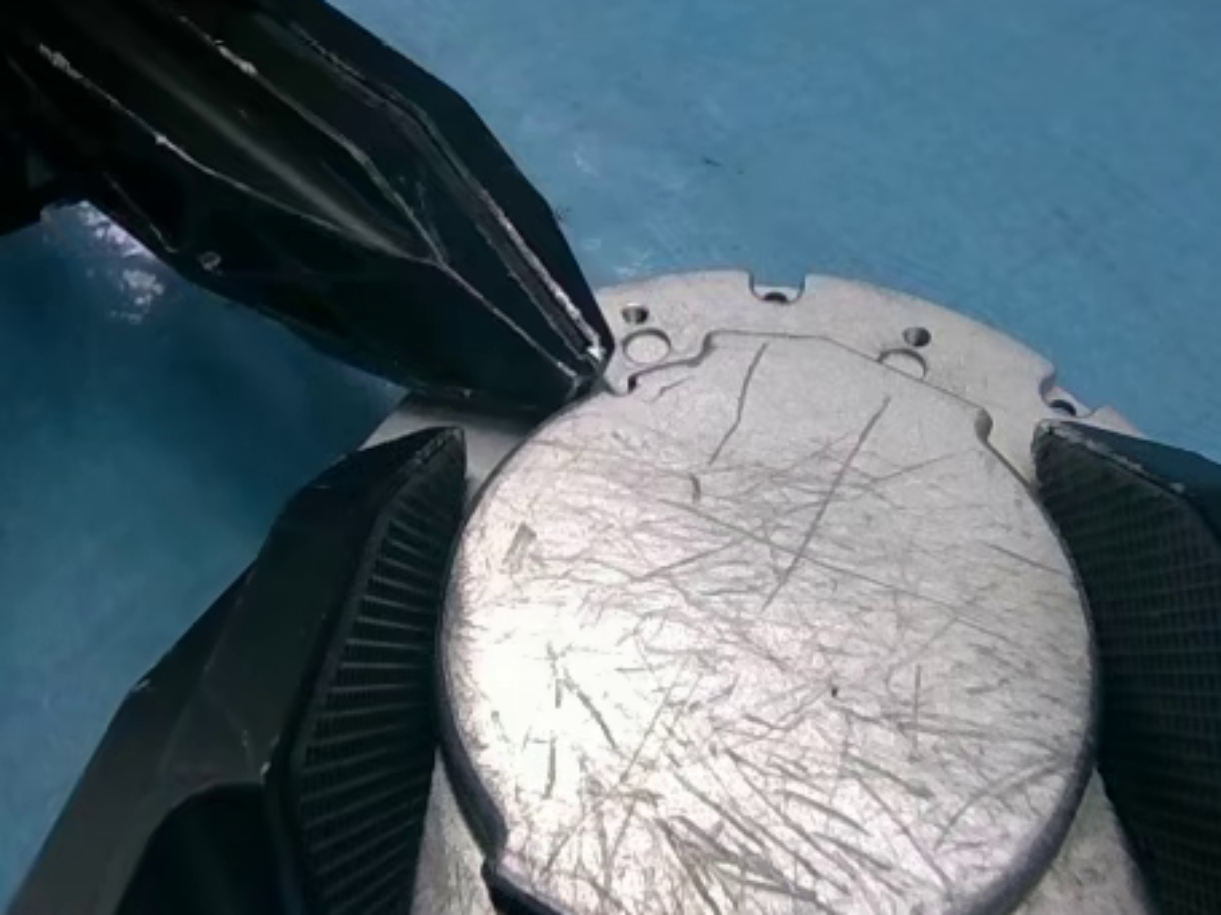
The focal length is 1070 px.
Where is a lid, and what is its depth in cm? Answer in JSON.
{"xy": [763, 639], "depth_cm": 8.4}
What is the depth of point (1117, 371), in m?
0.18
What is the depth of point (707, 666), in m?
0.08
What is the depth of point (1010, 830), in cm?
7.3
